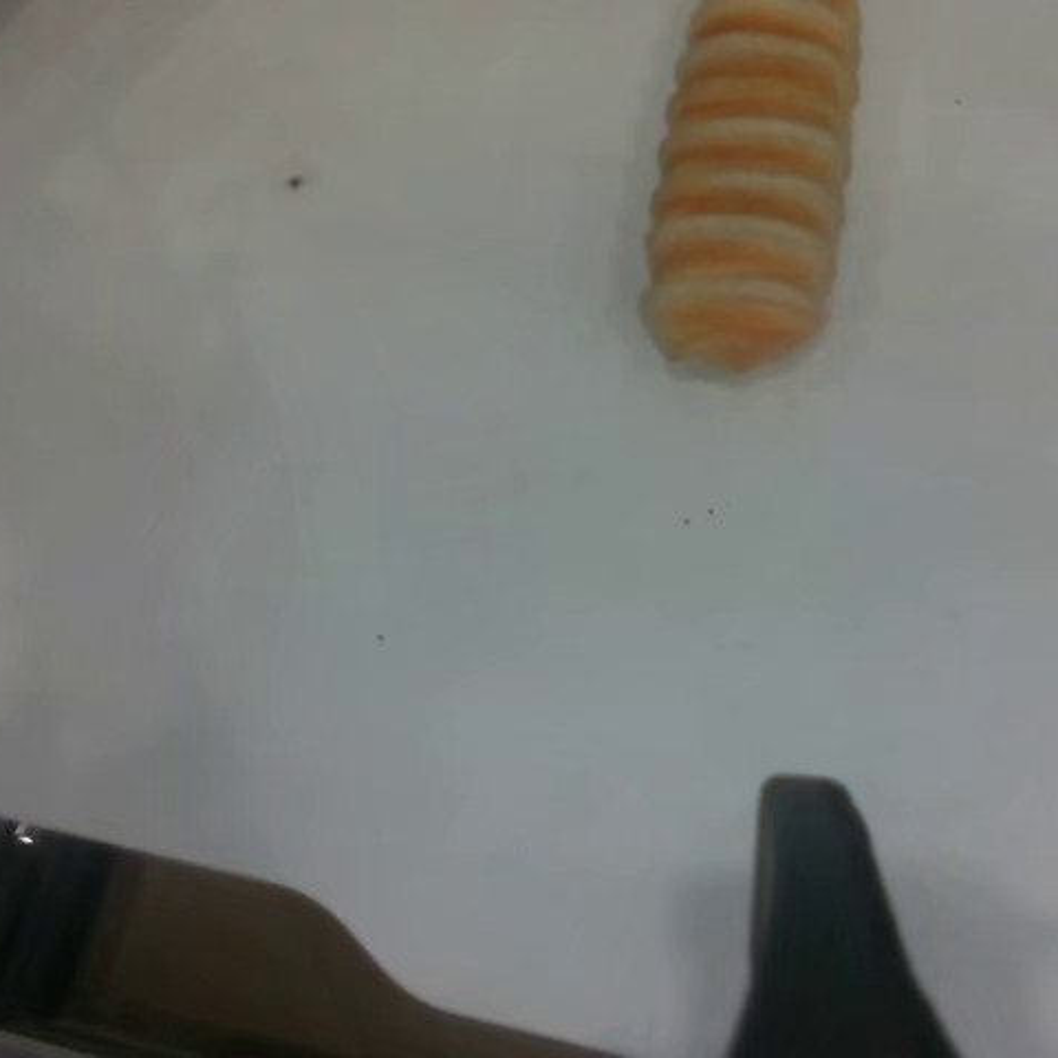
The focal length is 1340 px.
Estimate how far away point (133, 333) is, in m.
0.482
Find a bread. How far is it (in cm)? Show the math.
Position in the image: (748, 210)
Edges: (663, 167), (839, 192)
Size in pixels = sqrt((839 - 663)^2 + (192 - 167)^2) = 178 px
Actual size ≈ 5.9 cm
Distance = focal length * actual size / size in pixels = 1340 * 5.9 / 178 = 44.4 cm
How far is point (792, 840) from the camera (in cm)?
11.0
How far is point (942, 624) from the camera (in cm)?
44.1
